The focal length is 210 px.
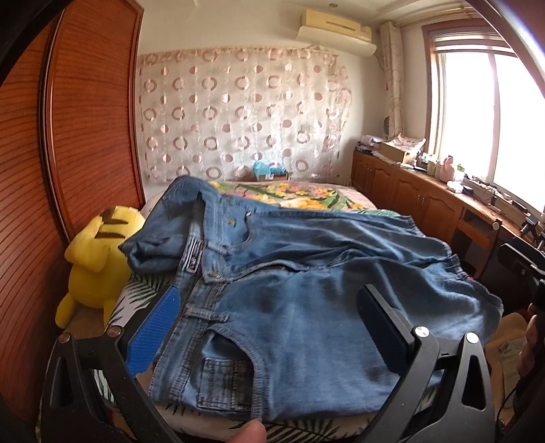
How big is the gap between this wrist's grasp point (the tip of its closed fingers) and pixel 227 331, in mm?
121

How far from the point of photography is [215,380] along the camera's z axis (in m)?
0.168

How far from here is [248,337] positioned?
0.684 ft

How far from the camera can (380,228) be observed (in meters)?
0.425

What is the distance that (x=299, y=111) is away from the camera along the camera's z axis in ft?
6.051

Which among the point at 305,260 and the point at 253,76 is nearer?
the point at 305,260

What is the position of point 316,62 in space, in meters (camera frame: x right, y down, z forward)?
(0.492, -1.684, 1.592)

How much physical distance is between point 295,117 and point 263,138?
39.0cm

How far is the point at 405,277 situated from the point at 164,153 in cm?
219.1

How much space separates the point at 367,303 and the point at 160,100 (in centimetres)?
225.5

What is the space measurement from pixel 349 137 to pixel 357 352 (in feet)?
7.549

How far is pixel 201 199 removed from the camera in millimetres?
415

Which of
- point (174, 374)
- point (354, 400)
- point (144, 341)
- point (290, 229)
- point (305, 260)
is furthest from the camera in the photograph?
point (290, 229)

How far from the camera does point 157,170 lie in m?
1.923

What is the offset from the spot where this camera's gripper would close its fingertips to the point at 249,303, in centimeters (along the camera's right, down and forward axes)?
(-2.4, 5.9, 12.6)

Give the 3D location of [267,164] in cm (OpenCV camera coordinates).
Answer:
(-0.7, -65.7, 207.5)

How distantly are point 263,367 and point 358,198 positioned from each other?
4.590 ft

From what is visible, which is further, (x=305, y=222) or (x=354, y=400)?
(x=305, y=222)

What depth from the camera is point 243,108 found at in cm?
177.2

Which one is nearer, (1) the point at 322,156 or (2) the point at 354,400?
(2) the point at 354,400

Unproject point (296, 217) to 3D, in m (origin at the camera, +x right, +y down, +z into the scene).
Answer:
(0.064, -0.028, 0.475)

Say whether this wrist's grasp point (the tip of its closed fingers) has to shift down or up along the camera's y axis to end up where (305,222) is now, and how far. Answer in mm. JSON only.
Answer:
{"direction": "up", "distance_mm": 49}

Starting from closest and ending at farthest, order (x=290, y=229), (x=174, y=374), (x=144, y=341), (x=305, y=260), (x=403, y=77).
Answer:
1. (x=144, y=341)
2. (x=174, y=374)
3. (x=305, y=260)
4. (x=290, y=229)
5. (x=403, y=77)

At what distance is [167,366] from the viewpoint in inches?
6.74

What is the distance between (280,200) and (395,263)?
3.322 feet

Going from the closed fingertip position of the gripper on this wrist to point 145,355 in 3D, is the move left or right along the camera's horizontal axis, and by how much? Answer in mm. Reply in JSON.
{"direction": "left", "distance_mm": 52}

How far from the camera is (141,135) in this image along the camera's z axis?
1704 millimetres
